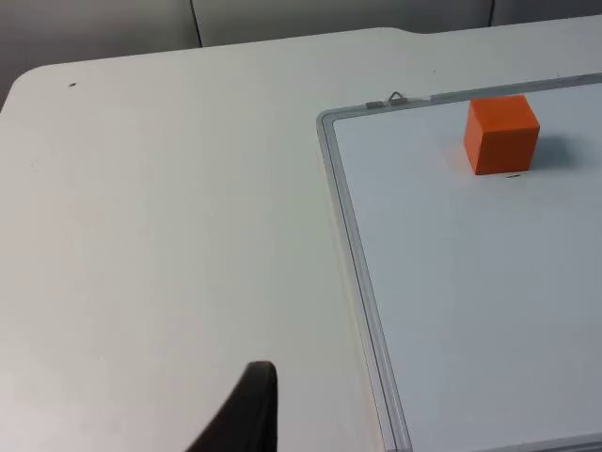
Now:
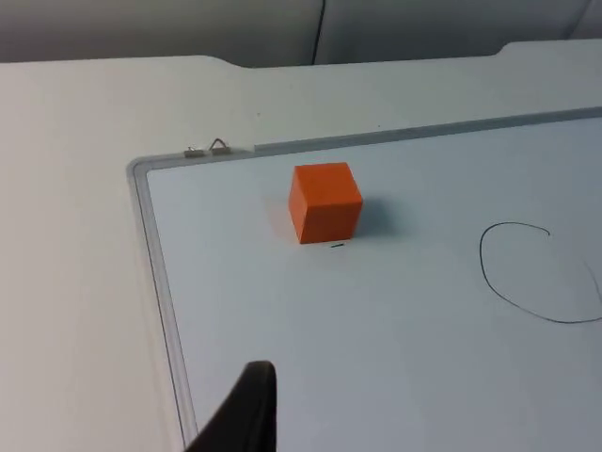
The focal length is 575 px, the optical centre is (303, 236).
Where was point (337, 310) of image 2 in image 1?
[513, 231]
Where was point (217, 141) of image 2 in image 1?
[395, 94]
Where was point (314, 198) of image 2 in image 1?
[490, 125]
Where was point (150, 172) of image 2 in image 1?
[336, 121]
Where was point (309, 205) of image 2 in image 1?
[485, 131]
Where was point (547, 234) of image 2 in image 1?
out of view
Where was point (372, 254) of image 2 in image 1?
[549, 184]
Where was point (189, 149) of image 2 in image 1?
[370, 101]
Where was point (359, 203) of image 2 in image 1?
[536, 129]
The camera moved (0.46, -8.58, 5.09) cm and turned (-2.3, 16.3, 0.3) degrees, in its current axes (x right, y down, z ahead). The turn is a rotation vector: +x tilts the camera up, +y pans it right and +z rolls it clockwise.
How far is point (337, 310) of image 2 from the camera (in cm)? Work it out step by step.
Same point in image 1: (513, 231)
Lens distortion: small
Corrected for the turn = (513, 231) rotated by (2.3, -16.3, -0.3) degrees = (341, 208)
Shift in y = 208 − 310 = -102 px
Pixels from centre = 208 − 236 = -28 px
Depth = (focal length × move down − pixels from centre × move ahead) ÷ shift = (575 × (-8.58) − (-28) × 5.09) ÷ (-102) = (-4933.5 − (-142.52)) ÷ (-102) = -4790.98 ÷ (-102) = 47.0 cm
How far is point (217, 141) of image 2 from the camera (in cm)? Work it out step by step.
Same point in image 1: (395, 94)
Lens distortion: small
Corrected for the turn = (395, 94) rotated by (2.3, -16.3, -0.3) degrees = (230, 70)
Shift in y = 70 − 141 = -71 px
Pixels from centre = 70 − 236 = -166 px
Depth = (focal length × move down − pixels from centre × move ahead) ÷ shift = (575 × (-8.58) − (-166) × 5.09) ÷ (-71) = (-4933.5 − (-844.94)) ÷ (-71) = -4088.56 ÷ (-71) = 57.6 cm
